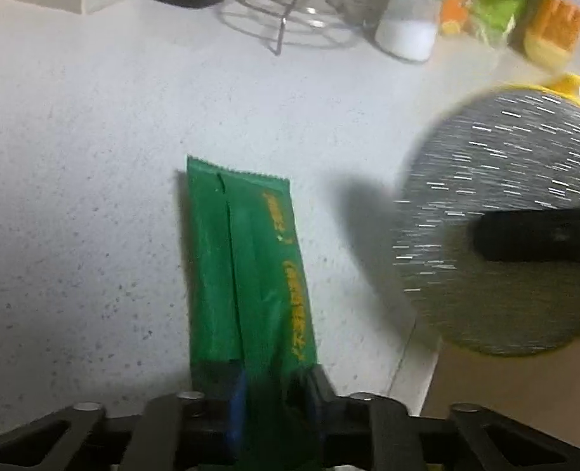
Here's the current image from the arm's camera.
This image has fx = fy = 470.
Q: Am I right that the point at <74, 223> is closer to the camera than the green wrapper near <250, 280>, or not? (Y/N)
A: N.
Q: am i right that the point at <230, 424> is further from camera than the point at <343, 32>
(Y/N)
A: N.
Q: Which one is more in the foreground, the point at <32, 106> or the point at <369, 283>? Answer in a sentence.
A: I'd say the point at <369, 283>.
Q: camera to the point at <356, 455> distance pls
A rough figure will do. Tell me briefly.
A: Looks like 10 cm.
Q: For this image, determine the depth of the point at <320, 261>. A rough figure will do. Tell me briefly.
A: Looks like 23 cm.
